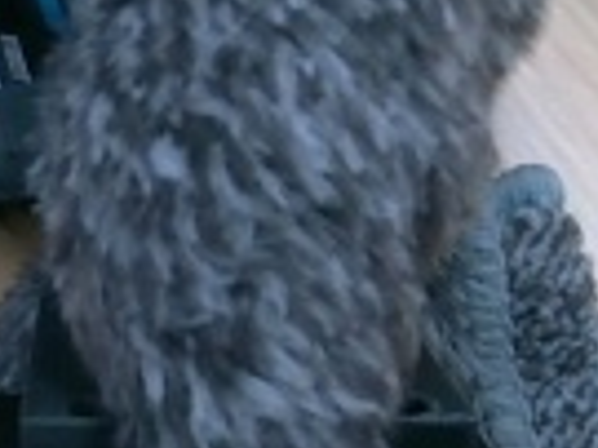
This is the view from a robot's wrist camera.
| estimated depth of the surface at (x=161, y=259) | 71 mm |
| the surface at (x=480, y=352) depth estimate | 102 mm |
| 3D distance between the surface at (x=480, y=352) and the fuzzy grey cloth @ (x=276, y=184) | 39 mm |
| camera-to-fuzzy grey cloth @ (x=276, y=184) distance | 73 mm |
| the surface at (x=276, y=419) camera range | 70 mm |
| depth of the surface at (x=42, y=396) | 74 mm |
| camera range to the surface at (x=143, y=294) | 71 mm |
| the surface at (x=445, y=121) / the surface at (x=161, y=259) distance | 25 mm |
